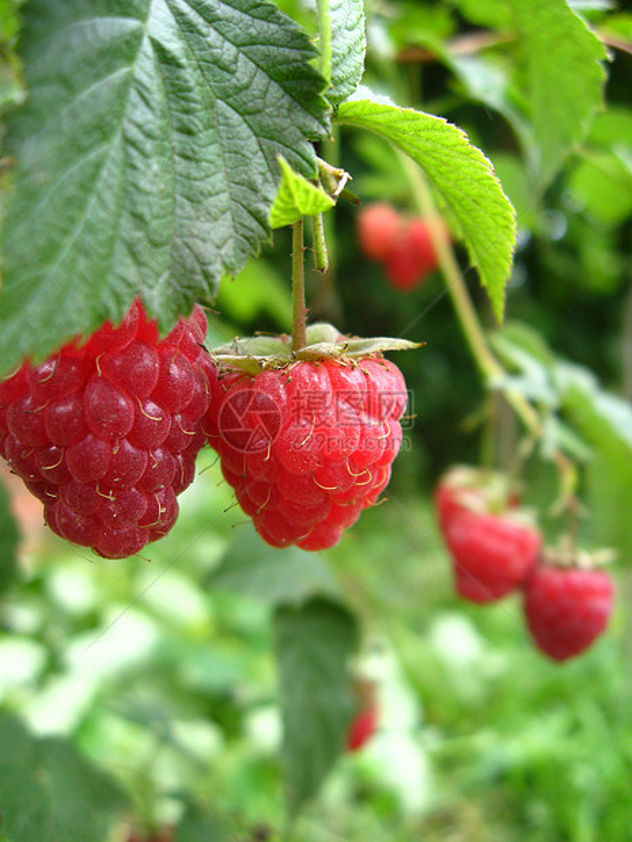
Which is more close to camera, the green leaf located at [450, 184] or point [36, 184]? Point [36, 184].
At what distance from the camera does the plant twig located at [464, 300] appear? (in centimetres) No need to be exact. 21 centimetres.
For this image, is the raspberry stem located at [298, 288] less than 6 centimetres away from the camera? No.
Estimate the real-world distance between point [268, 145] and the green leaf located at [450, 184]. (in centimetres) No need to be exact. 2 centimetres.
